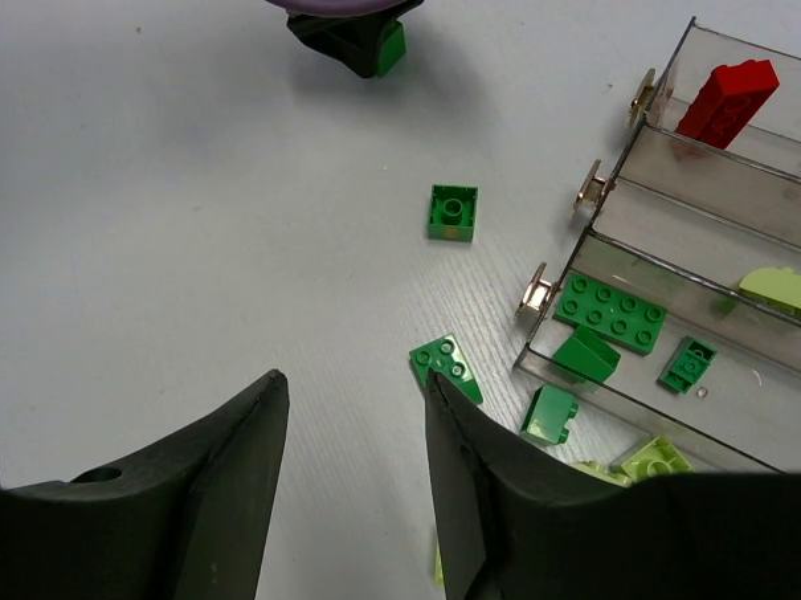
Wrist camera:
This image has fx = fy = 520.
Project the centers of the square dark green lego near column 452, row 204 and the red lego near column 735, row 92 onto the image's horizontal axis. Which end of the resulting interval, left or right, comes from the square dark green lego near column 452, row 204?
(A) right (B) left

B

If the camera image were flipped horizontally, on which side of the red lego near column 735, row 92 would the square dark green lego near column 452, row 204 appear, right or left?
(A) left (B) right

B

